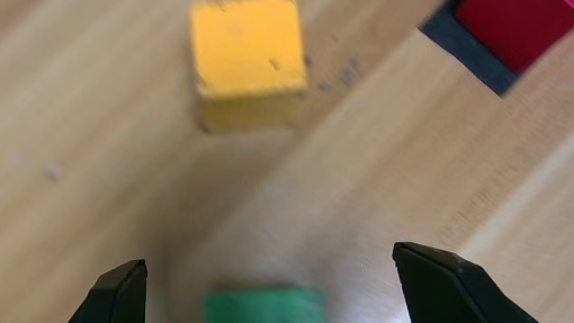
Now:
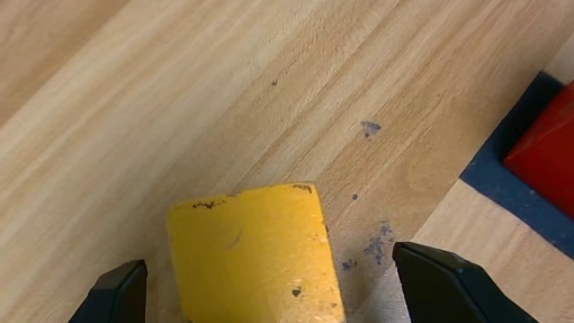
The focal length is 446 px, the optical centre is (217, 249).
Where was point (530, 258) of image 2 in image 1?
[463, 90]
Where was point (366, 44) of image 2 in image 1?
out of view
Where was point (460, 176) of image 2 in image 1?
[418, 26]
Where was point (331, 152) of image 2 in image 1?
[320, 4]
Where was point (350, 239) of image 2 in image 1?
[327, 67]
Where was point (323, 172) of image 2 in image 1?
[312, 18]
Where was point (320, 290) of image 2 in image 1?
[289, 65]
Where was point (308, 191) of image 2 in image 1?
[290, 0]
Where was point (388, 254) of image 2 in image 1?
[354, 81]
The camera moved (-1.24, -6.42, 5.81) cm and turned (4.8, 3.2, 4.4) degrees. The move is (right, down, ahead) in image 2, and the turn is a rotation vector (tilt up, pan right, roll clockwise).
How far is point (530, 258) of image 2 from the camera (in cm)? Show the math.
Match in image 1: (463, 90)
Lens distortion: small
Corrected for the turn = (463, 90) rotated by (-4.8, -3.2, -4.4) degrees = (415, 118)
Disparity in y = 118 - 258 = -140 px
Pixels from centre = 118 - 249 = -131 px
Depth = (focal length * move down - pixels from centre * move ahead) / disparity = (446 * (-6.42) - (-131) * 5.81) / (-140) = (-2863.32 - (-761.11)) / (-140) = -2102.21 / (-140) = 15.0 cm
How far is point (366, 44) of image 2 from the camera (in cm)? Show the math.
Match in image 1: out of view, so can't triangulate
Depth: about 16.4 cm
